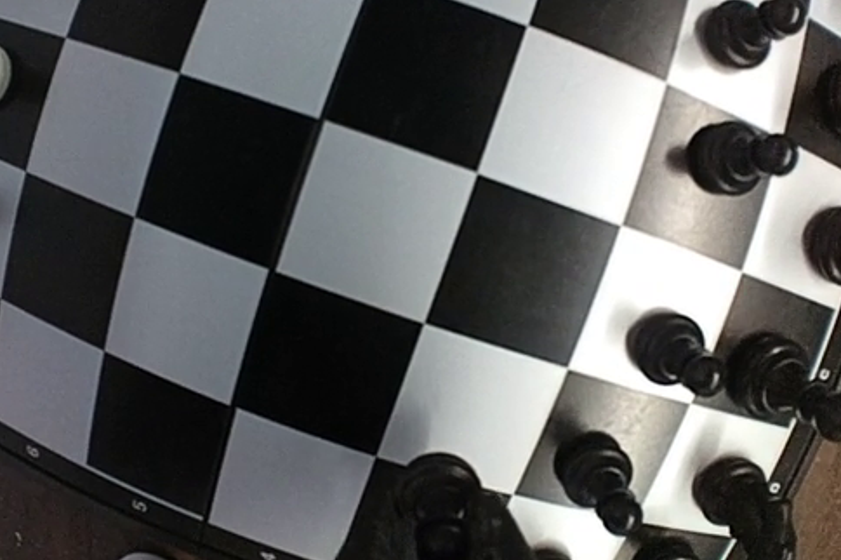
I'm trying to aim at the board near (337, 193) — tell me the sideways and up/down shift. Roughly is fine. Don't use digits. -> Left: nineteen millimetres / up: forty-four millimetres
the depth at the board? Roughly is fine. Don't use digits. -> One hundred thirteen millimetres
